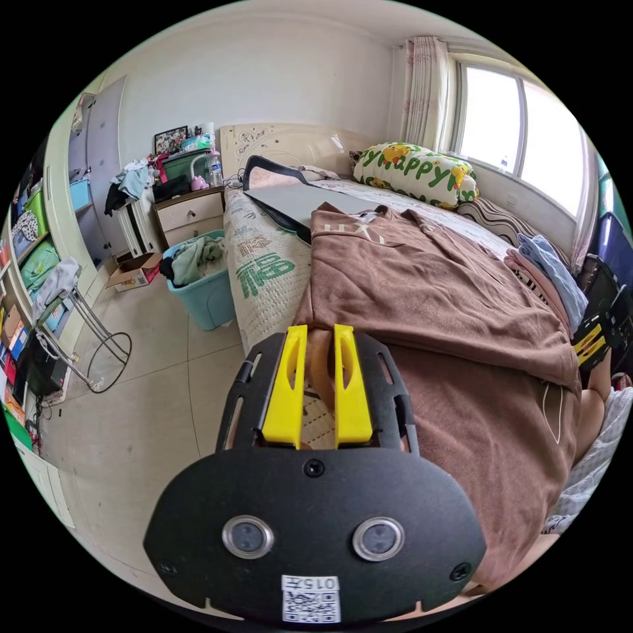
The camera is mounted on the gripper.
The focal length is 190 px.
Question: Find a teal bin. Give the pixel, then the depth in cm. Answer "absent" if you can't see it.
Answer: (211, 300), 68.3 centimeters

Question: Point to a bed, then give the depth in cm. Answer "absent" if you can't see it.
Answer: (264, 277), 27.6 centimeters

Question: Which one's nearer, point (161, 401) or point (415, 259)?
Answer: point (415, 259)

